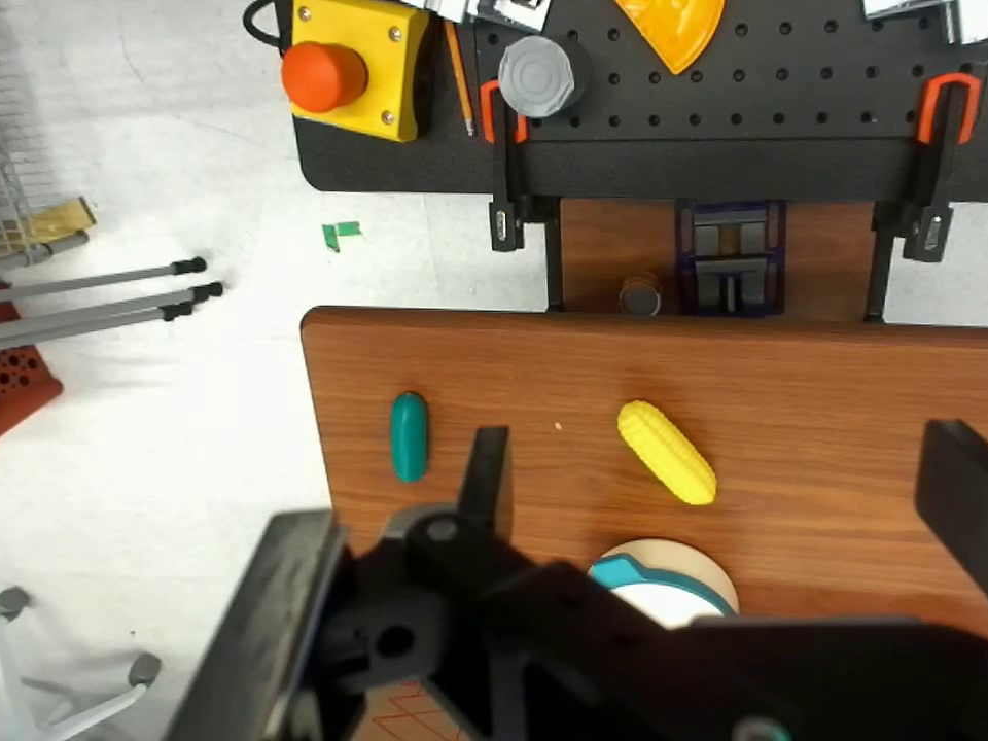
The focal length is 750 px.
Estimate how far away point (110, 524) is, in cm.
187.1
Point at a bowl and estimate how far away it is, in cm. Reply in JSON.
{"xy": [681, 557], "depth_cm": 55.3}
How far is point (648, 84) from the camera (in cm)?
47.9
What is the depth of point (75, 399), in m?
1.717
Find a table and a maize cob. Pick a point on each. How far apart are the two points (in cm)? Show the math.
Table: at (810, 375), depth ≈ 49.8 cm
Maize cob: at (669, 454), depth ≈ 50.0 cm
Difference in the image plane ≈ 10.6 cm
Depth difference = 50.0 - 49.8 = 0.2 cm
Distance = sqrt(difference in the image plane^2 + depth difference^2) = sqrt(10.6^2 + 0.2^2) = 10.6 cm
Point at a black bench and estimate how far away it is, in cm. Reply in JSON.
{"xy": [707, 167], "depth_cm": 50.0}
